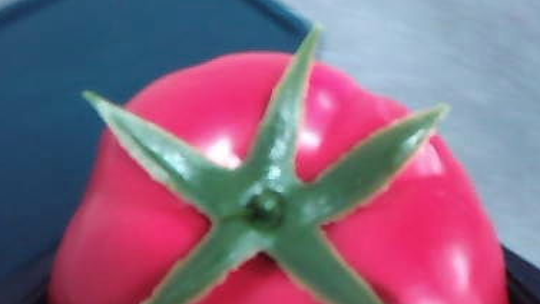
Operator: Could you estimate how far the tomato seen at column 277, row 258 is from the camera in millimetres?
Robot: Somewhere near 96 mm.
